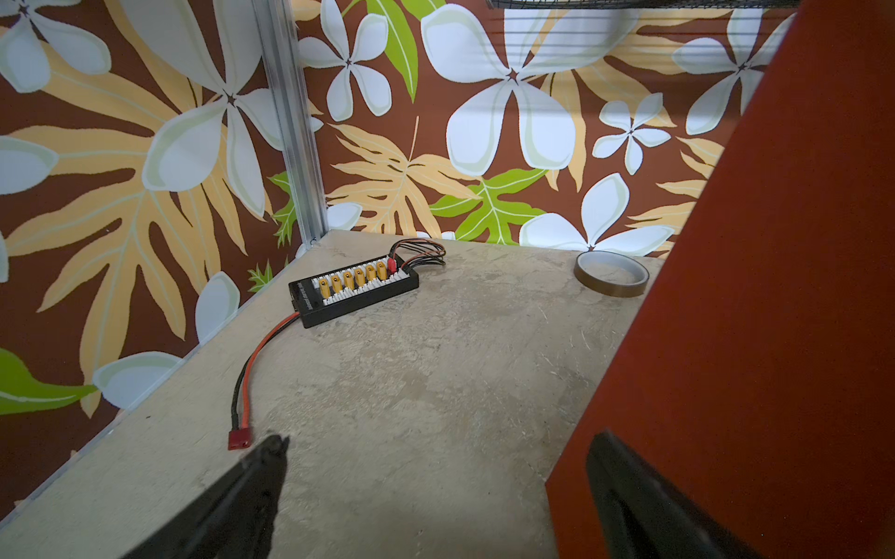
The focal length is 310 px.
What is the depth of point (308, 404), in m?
0.252
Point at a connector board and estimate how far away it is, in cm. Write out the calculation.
Position in the image: (327, 296)
Endpoints: (293, 307), (410, 268)
Span in pixels = √((410 - 293)² + (307 - 268)²) = 123 px
Actual span ≈ 13.6 cm
Distance from the camera = focal length × actual span / span in pixels = 310 × 13.6 / 123 = 34.3 cm
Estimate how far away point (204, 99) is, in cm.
34.5
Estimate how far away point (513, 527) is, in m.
0.186
